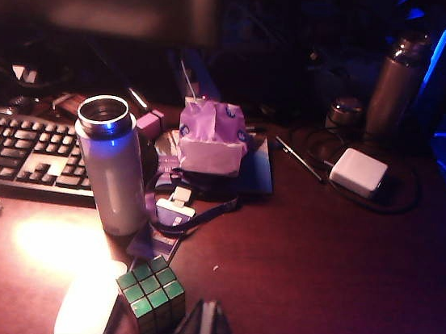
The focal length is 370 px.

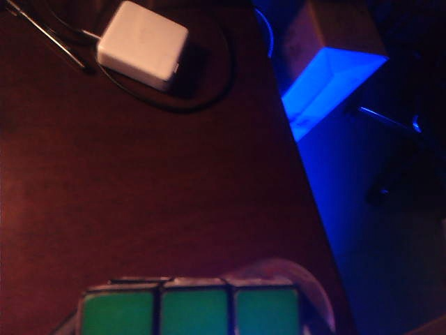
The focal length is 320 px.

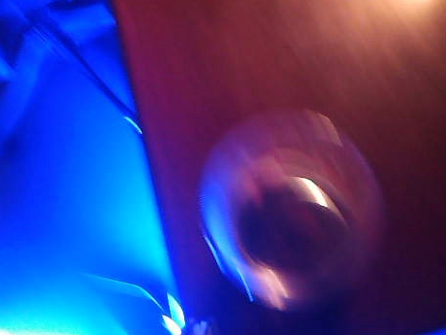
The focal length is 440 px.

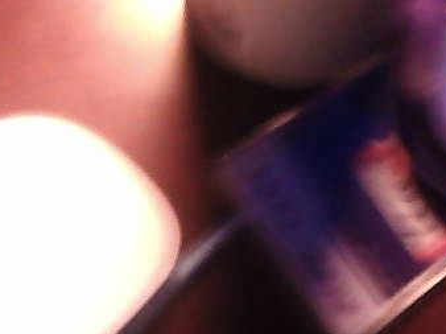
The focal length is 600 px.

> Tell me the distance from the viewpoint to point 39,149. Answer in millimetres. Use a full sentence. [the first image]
Relative to the camera, point 39,149 sits at a depth of 612 mm.
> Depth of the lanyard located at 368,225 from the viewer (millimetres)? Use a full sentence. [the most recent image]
The range from the camera to the lanyard located at 368,225 is 151 mm.
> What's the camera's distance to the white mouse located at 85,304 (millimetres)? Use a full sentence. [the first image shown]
The camera's distance to the white mouse located at 85,304 comes out to 446 mm.
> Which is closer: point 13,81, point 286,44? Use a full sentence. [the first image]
Between point 13,81 and point 286,44, the lens is nearest to point 13,81.
